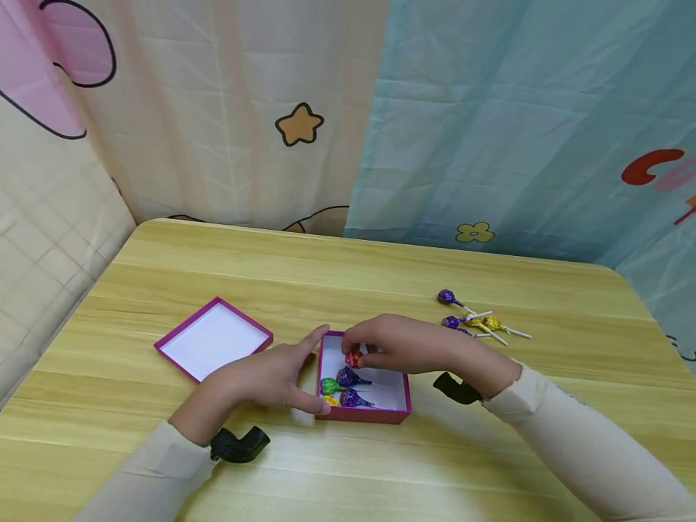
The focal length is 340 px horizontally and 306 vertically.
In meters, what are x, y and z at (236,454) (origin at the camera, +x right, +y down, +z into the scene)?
(-0.119, 0.229, 0.350)

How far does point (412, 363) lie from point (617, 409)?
38.7cm

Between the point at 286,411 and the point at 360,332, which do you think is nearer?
the point at 360,332

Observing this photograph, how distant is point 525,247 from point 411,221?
30.5 centimetres

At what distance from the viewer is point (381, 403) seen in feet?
1.556

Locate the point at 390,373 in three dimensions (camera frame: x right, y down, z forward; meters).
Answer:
(0.063, 0.188, 0.513)

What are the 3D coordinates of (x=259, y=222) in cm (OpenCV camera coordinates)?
(-19.6, -9.6, 73.2)

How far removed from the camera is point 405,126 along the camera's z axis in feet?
1.815

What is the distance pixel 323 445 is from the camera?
42.6 centimetres

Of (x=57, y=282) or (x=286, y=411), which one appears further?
(x=57, y=282)

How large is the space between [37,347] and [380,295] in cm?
54.5

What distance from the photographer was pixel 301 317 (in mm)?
549

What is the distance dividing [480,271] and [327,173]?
1.219 feet

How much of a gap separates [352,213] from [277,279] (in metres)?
0.219

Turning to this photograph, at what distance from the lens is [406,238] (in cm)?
77.8

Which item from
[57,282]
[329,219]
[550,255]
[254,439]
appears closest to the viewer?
[254,439]

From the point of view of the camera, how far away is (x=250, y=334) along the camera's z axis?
1.625 ft

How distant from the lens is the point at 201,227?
2.229 ft

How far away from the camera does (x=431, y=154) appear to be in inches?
24.19

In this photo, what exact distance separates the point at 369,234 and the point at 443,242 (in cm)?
18.5

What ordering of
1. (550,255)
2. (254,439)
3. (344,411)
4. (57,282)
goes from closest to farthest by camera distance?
(254,439), (344,411), (57,282), (550,255)

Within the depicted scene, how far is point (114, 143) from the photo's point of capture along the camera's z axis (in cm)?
58.1

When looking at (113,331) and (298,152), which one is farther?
(298,152)
